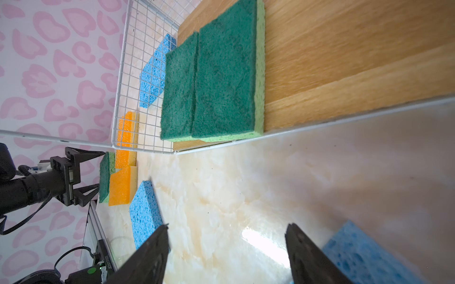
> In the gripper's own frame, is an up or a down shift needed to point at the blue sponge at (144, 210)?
Down.
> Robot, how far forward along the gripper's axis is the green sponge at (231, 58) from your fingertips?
About 9.4cm.
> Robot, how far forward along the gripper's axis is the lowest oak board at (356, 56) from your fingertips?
About 4.5cm.
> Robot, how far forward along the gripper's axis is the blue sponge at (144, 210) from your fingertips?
About 12.6cm.
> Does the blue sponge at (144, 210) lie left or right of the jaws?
Left.
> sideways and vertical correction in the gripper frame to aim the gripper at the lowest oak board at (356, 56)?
8.0cm right, 8.8cm up.
